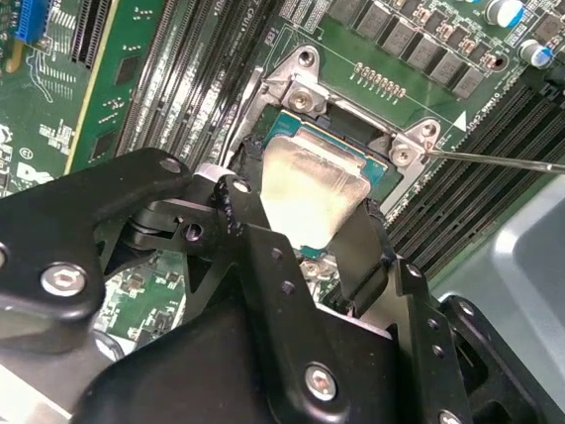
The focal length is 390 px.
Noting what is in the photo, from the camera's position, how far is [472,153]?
15.9cm

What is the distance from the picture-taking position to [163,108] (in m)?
0.147

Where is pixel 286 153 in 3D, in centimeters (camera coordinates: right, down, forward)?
(0.1, -2.1, 13.8)

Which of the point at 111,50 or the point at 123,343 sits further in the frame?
the point at 123,343

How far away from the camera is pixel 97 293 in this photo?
62 millimetres

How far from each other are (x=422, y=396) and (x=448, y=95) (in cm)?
11.4

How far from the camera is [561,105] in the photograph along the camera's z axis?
5.37 inches

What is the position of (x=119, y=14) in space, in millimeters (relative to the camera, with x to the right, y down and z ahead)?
(-43, -52, 103)

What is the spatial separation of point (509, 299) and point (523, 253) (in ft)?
0.072

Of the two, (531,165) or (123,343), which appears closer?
(531,165)

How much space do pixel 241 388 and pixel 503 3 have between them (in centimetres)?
13.4

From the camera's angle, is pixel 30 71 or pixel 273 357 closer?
pixel 273 357

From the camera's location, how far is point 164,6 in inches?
4.94

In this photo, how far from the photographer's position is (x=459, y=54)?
13.7cm

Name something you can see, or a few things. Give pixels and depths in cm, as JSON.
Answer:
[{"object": "cpu", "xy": [312, 171], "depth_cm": 14.2}, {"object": "thin metal rod", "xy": [518, 163], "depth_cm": 11.7}]

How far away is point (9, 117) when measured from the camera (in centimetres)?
15.1

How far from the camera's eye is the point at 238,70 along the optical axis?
140 mm

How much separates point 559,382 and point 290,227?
11.0 centimetres
